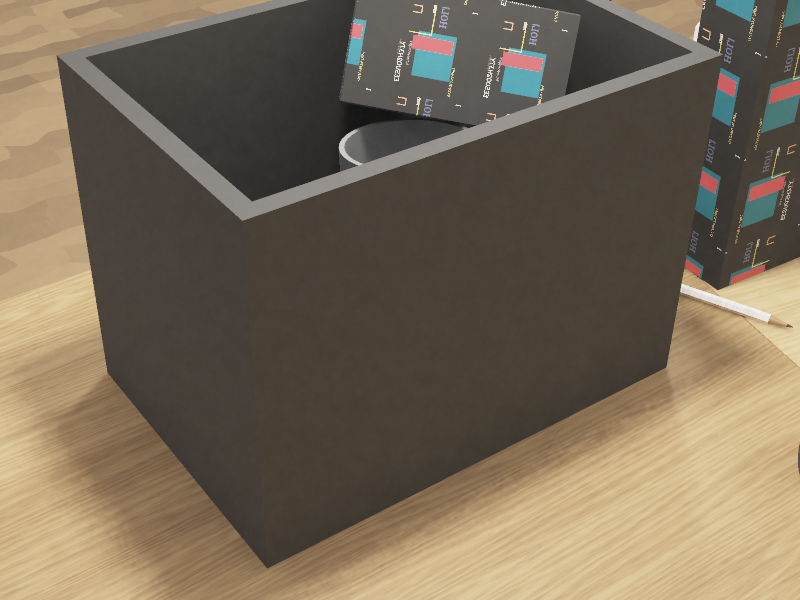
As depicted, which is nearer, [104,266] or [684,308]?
[104,266]

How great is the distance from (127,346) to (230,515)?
0.413ft

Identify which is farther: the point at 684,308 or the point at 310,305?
the point at 684,308

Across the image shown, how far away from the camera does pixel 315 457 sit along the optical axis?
0.643m

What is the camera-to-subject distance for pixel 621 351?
2.513ft

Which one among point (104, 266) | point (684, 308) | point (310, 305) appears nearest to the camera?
point (310, 305)

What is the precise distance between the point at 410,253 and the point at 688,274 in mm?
350

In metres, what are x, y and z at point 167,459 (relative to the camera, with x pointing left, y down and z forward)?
(0.137, 0.094, 0.732)

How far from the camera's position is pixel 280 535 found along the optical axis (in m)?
0.657

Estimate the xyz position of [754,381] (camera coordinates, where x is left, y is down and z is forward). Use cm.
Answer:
(-22.7, 5.2, 79.7)

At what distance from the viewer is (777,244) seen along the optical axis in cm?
88.6

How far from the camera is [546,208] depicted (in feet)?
2.145

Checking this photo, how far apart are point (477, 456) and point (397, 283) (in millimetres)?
160

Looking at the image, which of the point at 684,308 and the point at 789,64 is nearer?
the point at 789,64

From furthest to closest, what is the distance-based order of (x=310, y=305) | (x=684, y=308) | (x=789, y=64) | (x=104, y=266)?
(x=684, y=308)
(x=789, y=64)
(x=104, y=266)
(x=310, y=305)

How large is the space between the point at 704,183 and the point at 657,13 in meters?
2.228

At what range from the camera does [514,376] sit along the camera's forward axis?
712 millimetres

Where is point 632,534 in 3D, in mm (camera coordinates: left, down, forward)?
(-129, 130, 689)

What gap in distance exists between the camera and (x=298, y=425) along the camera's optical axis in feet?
2.042

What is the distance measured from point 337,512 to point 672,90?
0.291 metres

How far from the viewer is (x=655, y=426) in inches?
29.97

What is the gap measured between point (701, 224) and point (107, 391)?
1.375 feet

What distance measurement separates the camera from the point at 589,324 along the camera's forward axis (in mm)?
731
